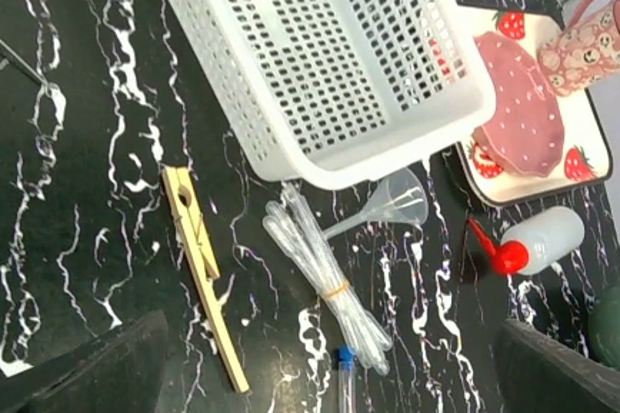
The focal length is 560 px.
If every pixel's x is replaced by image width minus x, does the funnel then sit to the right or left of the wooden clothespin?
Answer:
left
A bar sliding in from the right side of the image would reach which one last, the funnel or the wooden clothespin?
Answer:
the wooden clothespin
